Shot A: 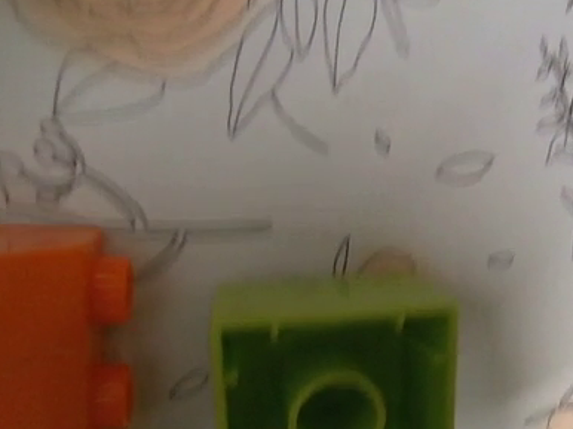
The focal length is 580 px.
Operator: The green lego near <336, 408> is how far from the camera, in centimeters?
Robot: ~8 cm
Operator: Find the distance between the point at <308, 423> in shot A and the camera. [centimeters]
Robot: ~8 cm
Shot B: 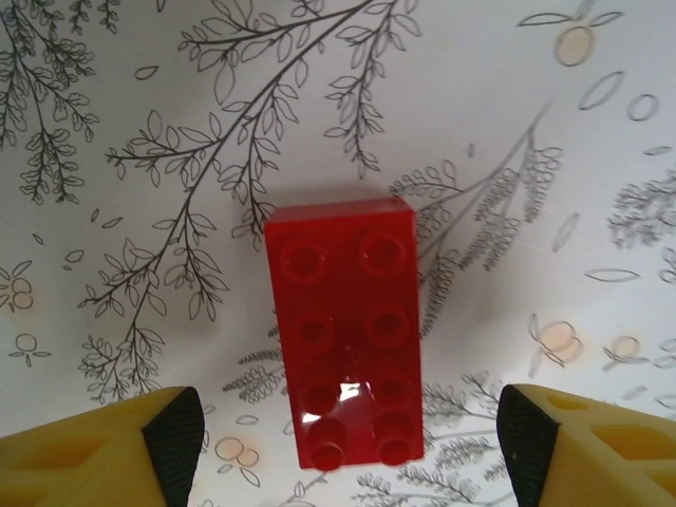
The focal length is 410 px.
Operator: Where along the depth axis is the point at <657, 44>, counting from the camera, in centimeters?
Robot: ~9 cm
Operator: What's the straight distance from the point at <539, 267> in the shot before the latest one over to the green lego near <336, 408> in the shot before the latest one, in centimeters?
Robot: ~5 cm
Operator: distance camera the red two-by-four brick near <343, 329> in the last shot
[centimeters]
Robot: ~9 cm
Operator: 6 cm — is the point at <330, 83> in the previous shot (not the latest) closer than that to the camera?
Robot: No
